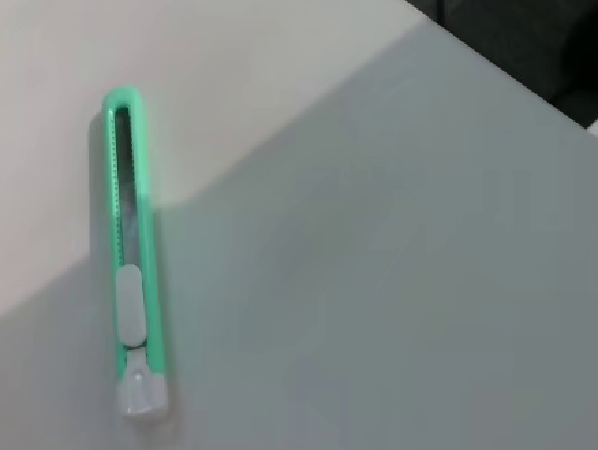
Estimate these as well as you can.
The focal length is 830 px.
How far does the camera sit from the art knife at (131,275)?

Around 0.273 meters.

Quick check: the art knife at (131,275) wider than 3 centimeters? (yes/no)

no

